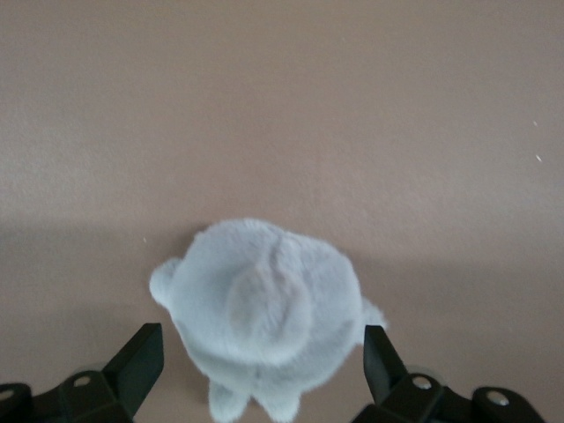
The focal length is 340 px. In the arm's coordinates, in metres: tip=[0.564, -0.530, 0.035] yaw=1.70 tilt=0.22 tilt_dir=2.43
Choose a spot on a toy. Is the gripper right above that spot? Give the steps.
Toy: pixel (263, 308)
Where the gripper would land: (262, 340)
Error right in the picture ≈ 0.001 m
Error up in the picture ≈ 0.016 m
Picture right, in the arm's axes = (cos(yaw), sin(yaw)) = (cos(1.70), sin(1.70)) = (-0.129, 0.992)
Picture up, in the arm's axes = (-sin(yaw), cos(yaw)) = (-0.992, -0.129)
Move = error right * picture right + error up * picture up = 0.001 * (-0.129, 0.992) + 0.016 * (-0.992, -0.129) = (-0.016, -0.001) m
Target = tip + move = (0.564, -0.530) + (-0.016, -0.001) = (0.548, -0.531) m
Length of the move = sqrt((-0.016)^2 + (-0.001)^2) = 0.016 m
Lined up (within 0.02 m)? 0.016 < 0.02, so yes
